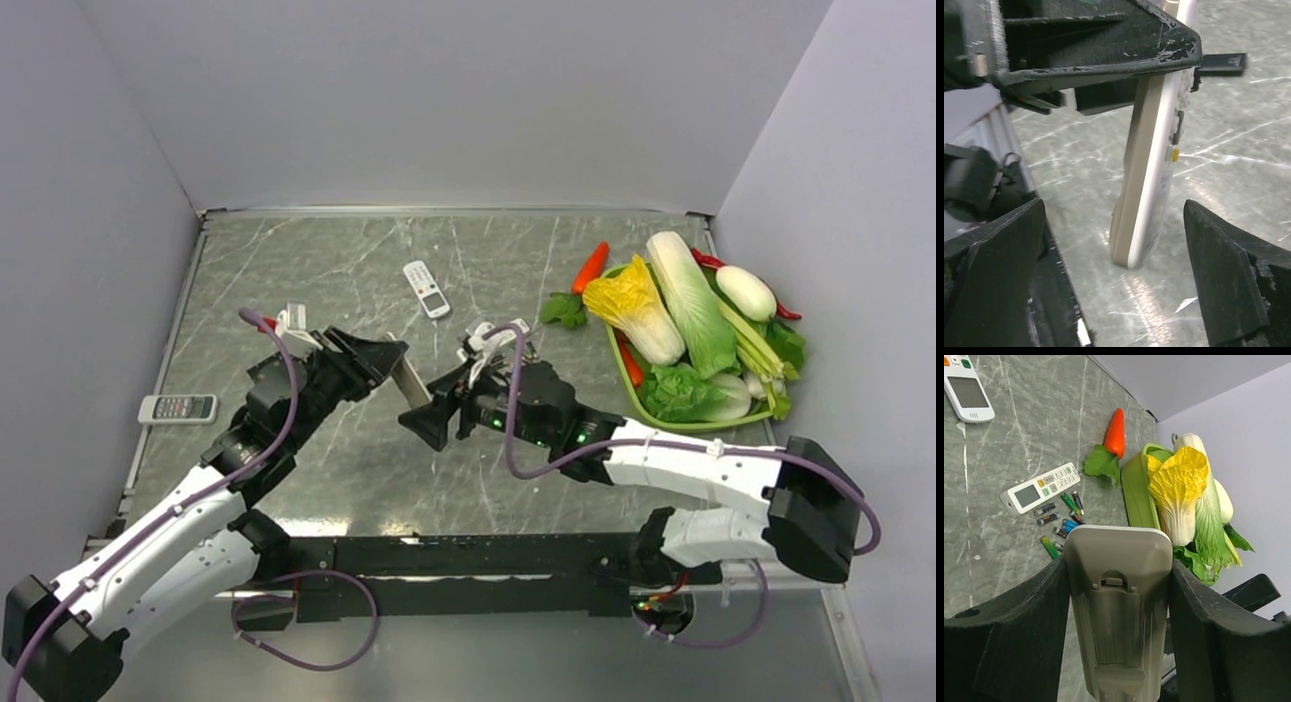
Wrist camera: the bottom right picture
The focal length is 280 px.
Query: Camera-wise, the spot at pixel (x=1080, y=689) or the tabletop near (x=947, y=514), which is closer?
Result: The tabletop near (x=947, y=514), I think.
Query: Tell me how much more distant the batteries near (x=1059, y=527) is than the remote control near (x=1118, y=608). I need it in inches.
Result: Close to 12.3 in.
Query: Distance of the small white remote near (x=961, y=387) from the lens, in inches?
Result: The small white remote near (x=961, y=387) sits about 13.5 in away.
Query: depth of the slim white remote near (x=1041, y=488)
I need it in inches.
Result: The slim white remote near (x=1041, y=488) sits about 16.1 in away.
